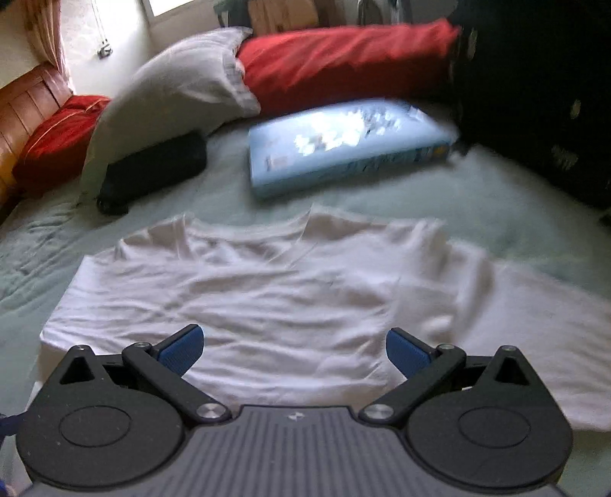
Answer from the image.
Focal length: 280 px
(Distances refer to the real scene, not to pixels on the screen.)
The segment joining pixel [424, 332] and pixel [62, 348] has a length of 33.9cm.
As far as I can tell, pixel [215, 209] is 34.0cm from the camera.
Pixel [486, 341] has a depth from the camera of 16.0cm.
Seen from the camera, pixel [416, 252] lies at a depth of 21.1cm.
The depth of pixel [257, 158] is 35.9cm.
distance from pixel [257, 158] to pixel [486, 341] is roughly 33.2cm
